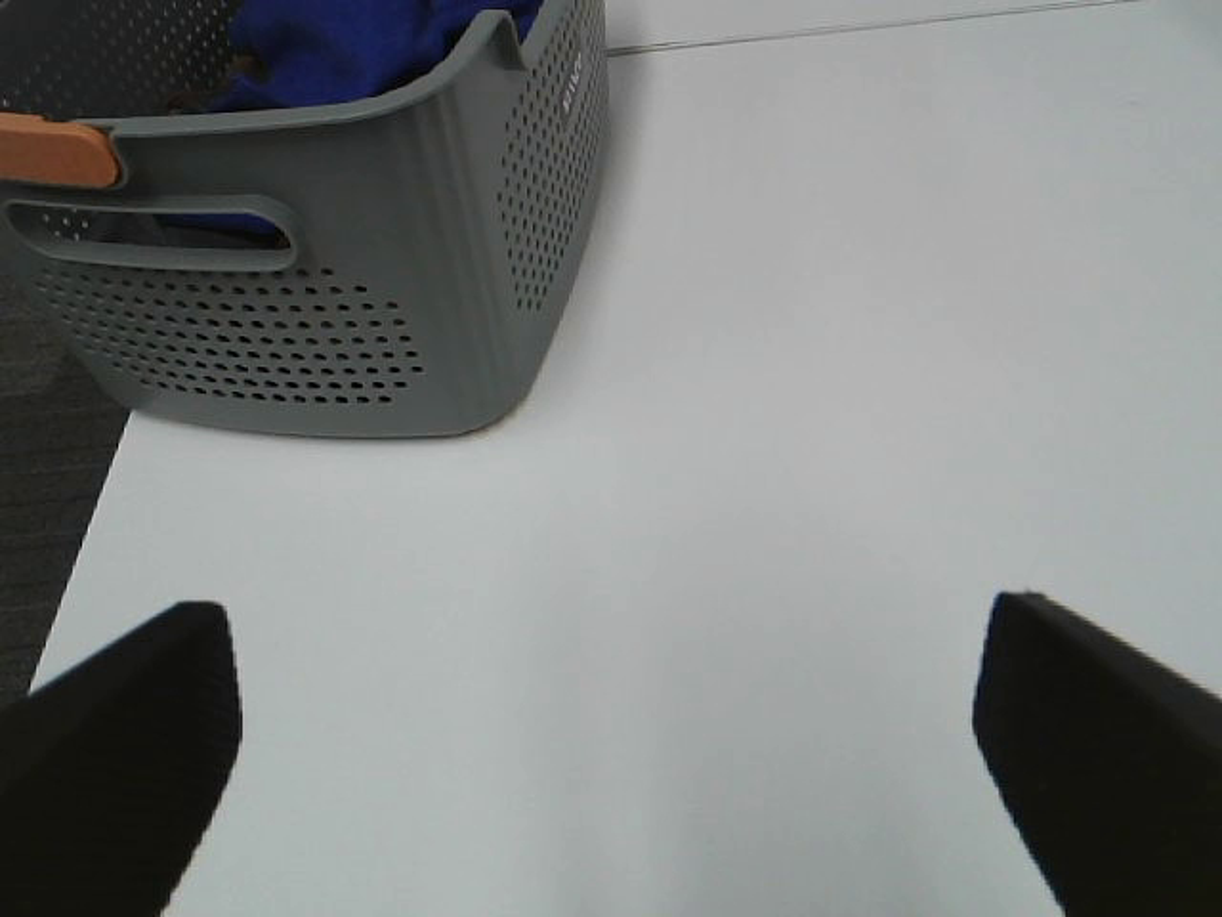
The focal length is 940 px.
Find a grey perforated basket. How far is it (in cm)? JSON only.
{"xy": [380, 289], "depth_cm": 38.2}
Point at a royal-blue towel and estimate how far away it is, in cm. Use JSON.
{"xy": [352, 42], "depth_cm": 51.3}
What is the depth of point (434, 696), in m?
0.382
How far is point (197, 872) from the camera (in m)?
0.347
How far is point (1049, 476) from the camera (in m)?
0.424
